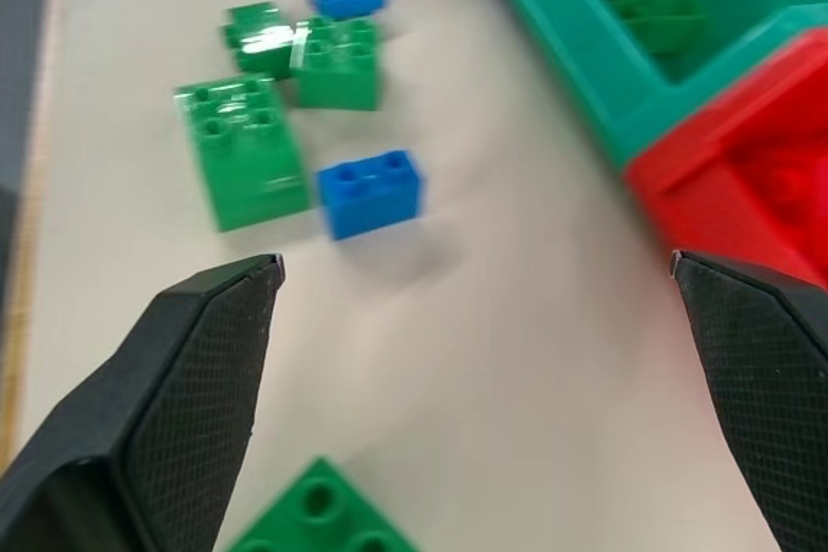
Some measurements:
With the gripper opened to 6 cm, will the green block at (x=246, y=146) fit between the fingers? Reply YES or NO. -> YES
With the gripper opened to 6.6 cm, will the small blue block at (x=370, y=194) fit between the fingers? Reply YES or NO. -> YES
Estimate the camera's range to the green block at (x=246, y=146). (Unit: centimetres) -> 19.0 cm
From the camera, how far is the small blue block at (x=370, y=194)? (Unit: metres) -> 0.185 m
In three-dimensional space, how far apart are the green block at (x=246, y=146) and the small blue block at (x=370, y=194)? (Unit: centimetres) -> 4.5 cm
